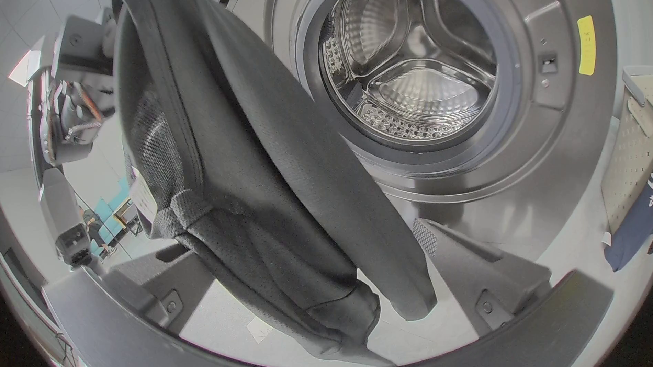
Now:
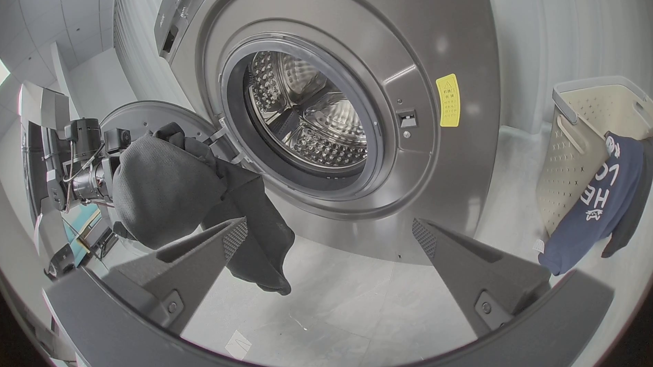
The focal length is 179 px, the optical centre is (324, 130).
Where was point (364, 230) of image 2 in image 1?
[448, 216]
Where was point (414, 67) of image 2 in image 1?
[557, 4]
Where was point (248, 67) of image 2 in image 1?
[329, 14]
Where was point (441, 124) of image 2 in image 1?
[580, 71]
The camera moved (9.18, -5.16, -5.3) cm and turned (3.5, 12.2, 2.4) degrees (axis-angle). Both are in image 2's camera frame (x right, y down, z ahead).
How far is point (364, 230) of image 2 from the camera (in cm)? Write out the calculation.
Match in image 1: (448, 216)
Lens distortion: too large to triangulate
Depth by eye ≈ 36.7 cm
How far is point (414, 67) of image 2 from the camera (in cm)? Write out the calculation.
Match in image 1: (557, 4)
Lens distortion: too large to triangulate
Depth by eye ≈ 15.2 cm
